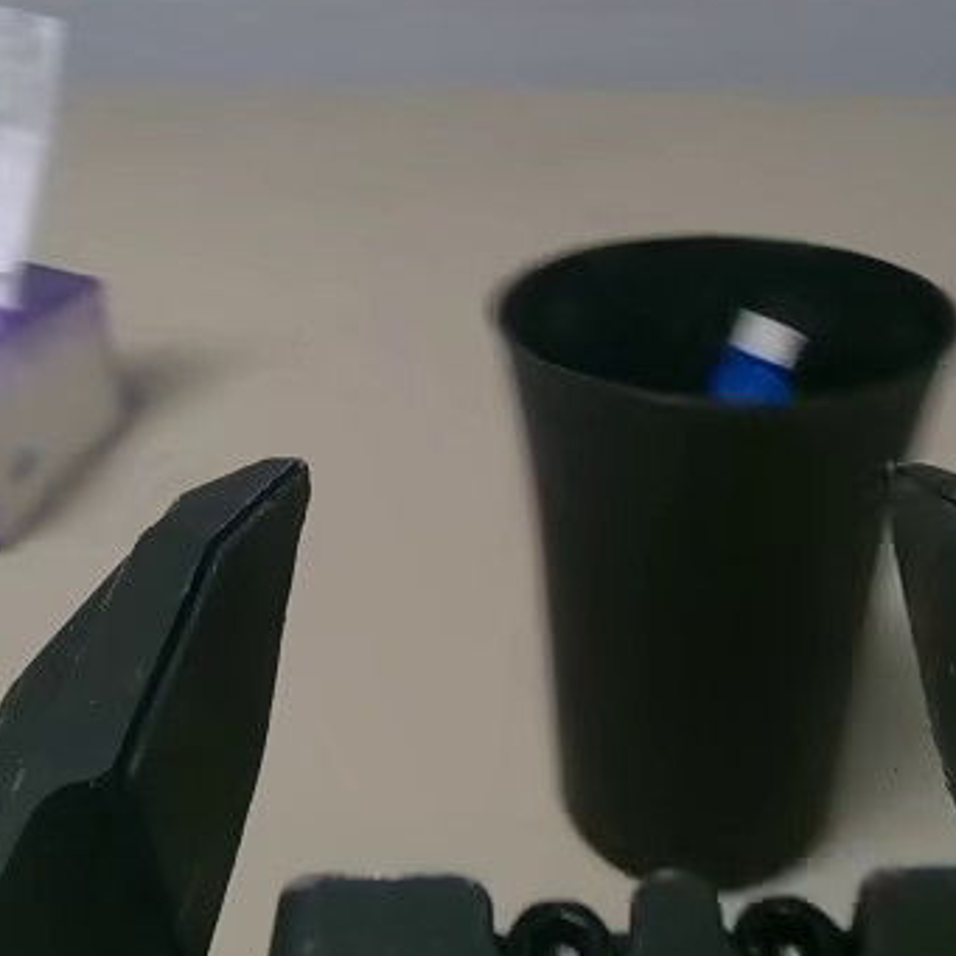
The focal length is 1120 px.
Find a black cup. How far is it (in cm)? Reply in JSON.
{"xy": [707, 522], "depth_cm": 17.5}
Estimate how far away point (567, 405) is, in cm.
17.6
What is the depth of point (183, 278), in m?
0.582
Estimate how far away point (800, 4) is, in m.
1.291
